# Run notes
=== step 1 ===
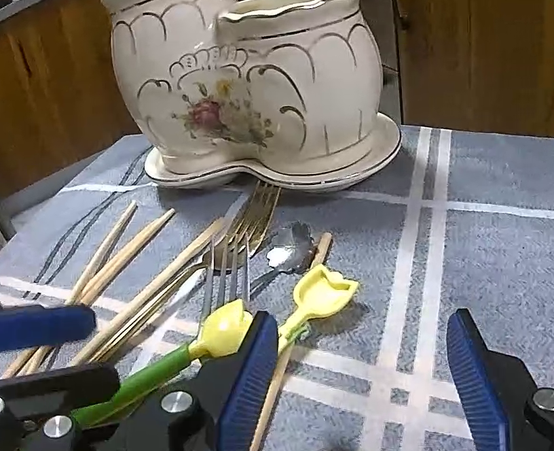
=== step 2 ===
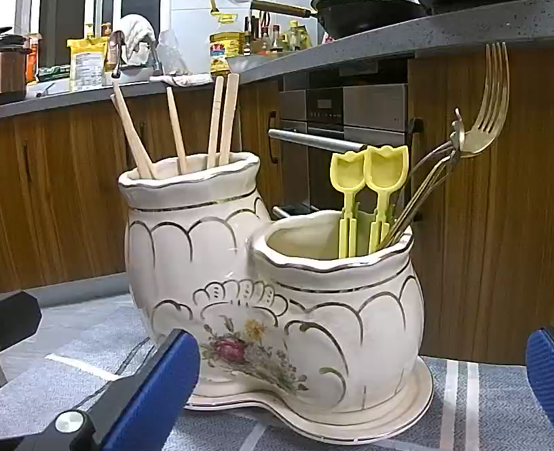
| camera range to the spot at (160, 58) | 177.8 centimeters |
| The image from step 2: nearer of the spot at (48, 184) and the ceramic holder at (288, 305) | the ceramic holder at (288, 305) |
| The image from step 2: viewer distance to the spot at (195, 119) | 151.2 centimeters |
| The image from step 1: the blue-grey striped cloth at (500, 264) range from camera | 17.9 centimeters |
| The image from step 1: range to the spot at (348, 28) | 19.6 centimeters |
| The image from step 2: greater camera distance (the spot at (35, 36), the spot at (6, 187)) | the spot at (35, 36) |
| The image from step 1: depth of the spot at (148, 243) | 26.5 centimeters |
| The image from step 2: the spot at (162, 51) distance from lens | 176.9 centimeters |
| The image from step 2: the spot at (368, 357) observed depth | 18.2 centimeters |
